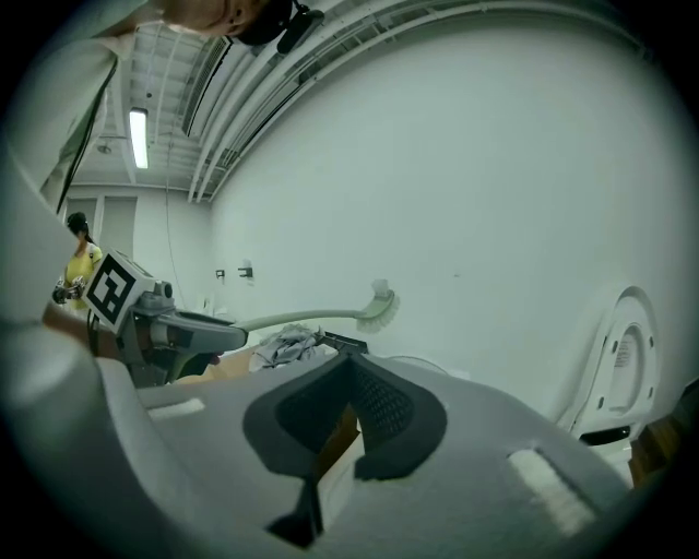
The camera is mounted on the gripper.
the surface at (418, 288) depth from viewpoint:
61.4 cm.
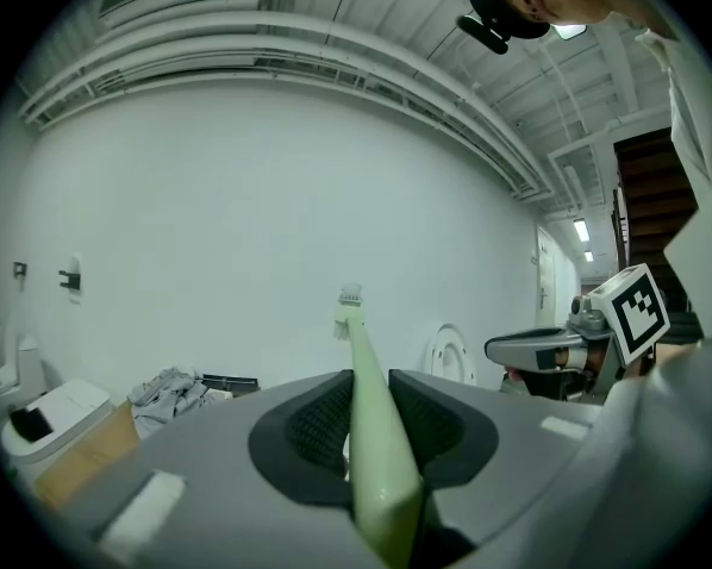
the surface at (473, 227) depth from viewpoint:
130.5 cm.
